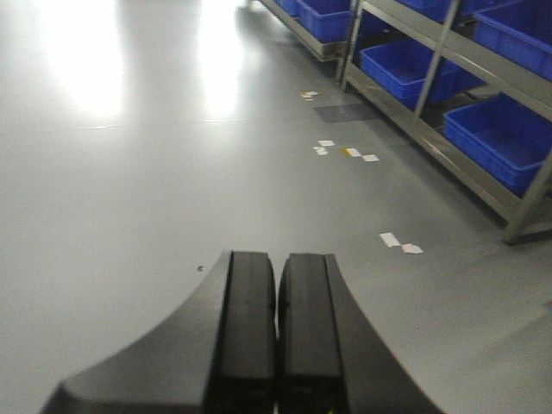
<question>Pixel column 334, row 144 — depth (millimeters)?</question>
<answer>2097 mm</answer>
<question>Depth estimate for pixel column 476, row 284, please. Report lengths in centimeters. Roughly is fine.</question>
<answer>141 cm</answer>
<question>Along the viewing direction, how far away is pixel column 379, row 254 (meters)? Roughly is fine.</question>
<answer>1.50 m</answer>
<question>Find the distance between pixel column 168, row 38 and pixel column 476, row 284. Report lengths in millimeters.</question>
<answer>2485 mm</answer>
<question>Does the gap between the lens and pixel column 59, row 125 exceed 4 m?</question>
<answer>Nope</answer>
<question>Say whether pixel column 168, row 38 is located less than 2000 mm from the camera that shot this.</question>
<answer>Nope</answer>
